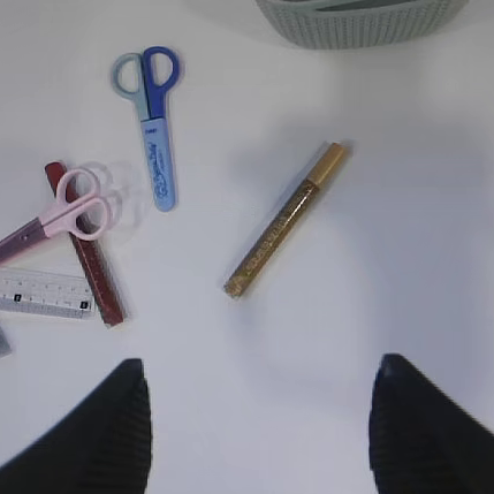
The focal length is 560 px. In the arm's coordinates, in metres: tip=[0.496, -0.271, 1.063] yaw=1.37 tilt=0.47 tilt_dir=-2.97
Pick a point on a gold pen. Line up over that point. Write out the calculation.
Gold pen: at (310, 189)
Spot straight below the gripper: (321, 294)
Offset right in the image ≈ -0.008 m
Offset up in the image ≈ 0.074 m
Image right, in the arm's axes = (cos(yaw), sin(yaw)) = (cos(1.37), sin(1.37)) = (0.199, 0.980)
Image up, in the arm's axes = (-sin(yaw), cos(yaw)) = (-0.980, 0.199)
Move = offset right × image right + offset up × image up = -0.008 × (0.199, 0.980) + 0.074 × (-0.980, 0.199) = (-0.074, 0.007) m
Target = tip + move = (0.496, -0.271) + (-0.074, 0.007) = (0.422, -0.264) m
Length of the move = √((-0.074)² + 0.007²) = 0.074 m
Lined up before the move (within 0.02 m)? 0.074 ≥ 0.02, so no
